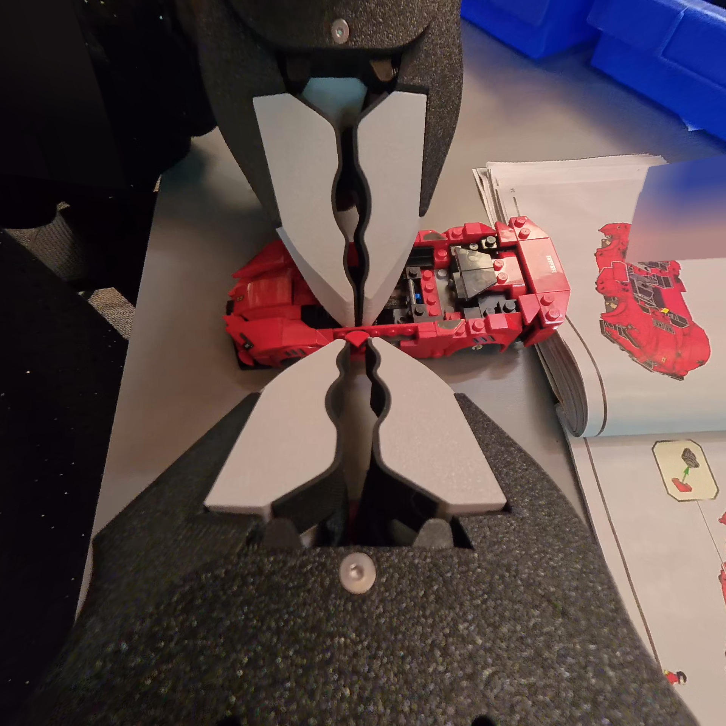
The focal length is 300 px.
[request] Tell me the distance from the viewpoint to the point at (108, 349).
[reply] It's about 0.20 metres away.
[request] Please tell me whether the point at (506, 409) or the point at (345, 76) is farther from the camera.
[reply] That would be the point at (506, 409).
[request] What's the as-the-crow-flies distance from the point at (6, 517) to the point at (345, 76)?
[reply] Around 0.23 metres, point to point.
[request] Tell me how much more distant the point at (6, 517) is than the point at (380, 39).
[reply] Something like 0.03 metres.
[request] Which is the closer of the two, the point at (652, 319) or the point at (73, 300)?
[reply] Should be the point at (652, 319).
